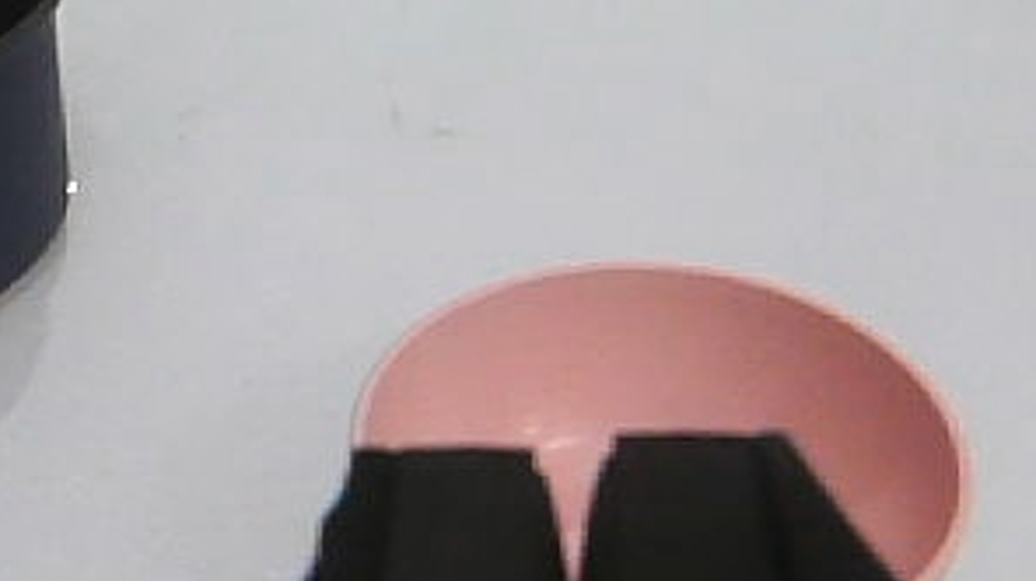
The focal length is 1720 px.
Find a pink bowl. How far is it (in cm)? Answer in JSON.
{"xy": [568, 358], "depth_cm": 43.1}
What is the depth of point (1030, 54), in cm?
68.8
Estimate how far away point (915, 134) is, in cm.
62.5
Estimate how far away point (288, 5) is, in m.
0.702
